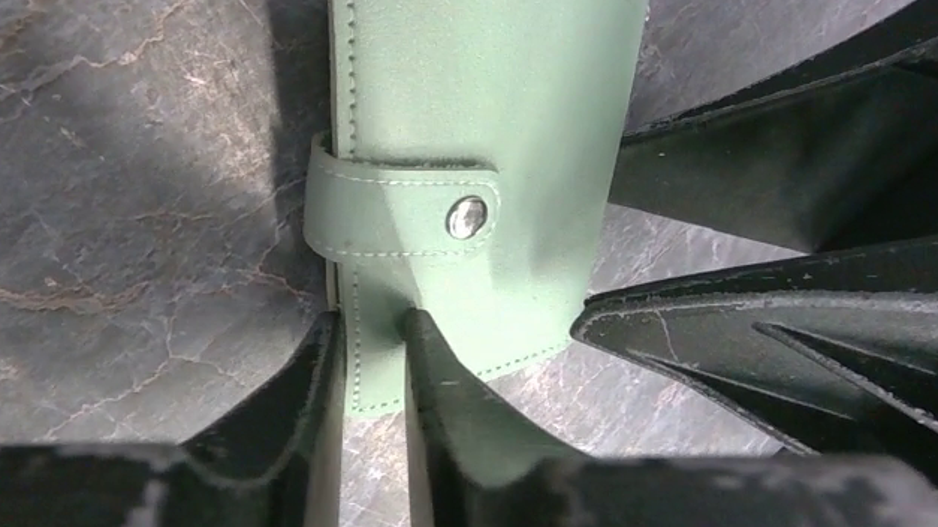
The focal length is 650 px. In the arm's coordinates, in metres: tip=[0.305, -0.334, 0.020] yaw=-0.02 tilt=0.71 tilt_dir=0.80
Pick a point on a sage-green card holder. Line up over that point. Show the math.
Sage-green card holder: at (489, 11)
Spot straight below the gripper: (351, 303)
Error right in the image ≈ 0.018 m
Error up in the image ≈ 0.067 m
Image right, in the arm's axes = (cos(yaw), sin(yaw)) = (cos(-0.02), sin(-0.02)) = (1.000, -0.020)
Image up, in the arm's axes = (-sin(yaw), cos(yaw)) = (0.020, 1.000)
Move = error right × image right + error up × image up = 0.018 × (1.000, -0.020) + 0.067 × (0.020, 1.000) = (0.019, 0.067) m
Goal = tip + move = (0.305, -0.334) + (0.019, 0.067) = (0.324, -0.267) m
Length of the move = √(0.019² + 0.067²) = 0.070 m
Lined up already (within 0.02 m)? 0.070 ≥ 0.02, so no
